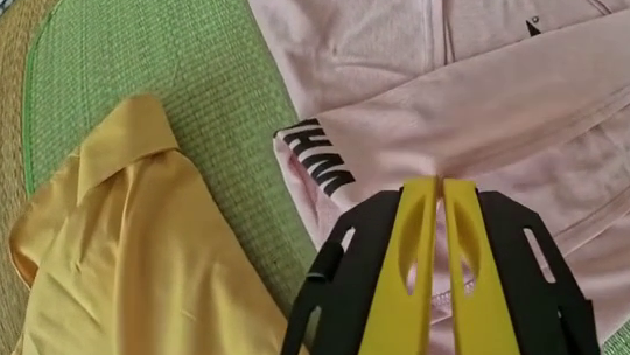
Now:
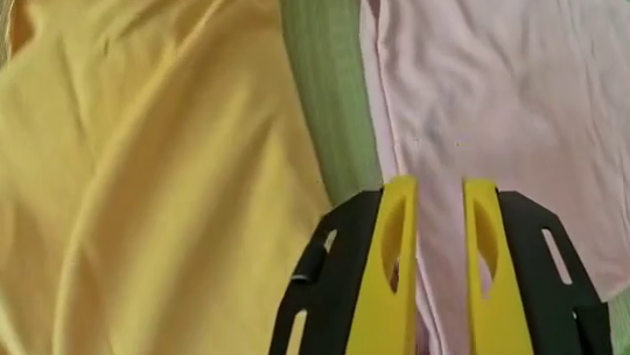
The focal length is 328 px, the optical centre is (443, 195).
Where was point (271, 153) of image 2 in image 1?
[219, 295]
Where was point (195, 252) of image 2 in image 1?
out of view
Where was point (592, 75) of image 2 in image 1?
[553, 41]
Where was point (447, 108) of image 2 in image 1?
[372, 175]
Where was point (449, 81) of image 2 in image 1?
[366, 145]
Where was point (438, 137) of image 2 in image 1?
hidden
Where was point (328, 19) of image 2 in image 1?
[238, 138]
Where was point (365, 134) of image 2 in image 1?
[305, 235]
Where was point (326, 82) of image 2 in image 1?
[254, 201]
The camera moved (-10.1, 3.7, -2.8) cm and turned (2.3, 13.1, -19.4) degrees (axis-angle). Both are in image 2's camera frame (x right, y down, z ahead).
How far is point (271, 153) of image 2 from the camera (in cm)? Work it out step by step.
Match in image 1: (219, 295)
Lens distortion: too large to triangulate
Depth by eye ~ 16.6 cm
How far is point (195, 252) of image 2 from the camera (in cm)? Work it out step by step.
Match in image 1: out of view, so can't triangulate
Depth by eye ~ 13.7 cm
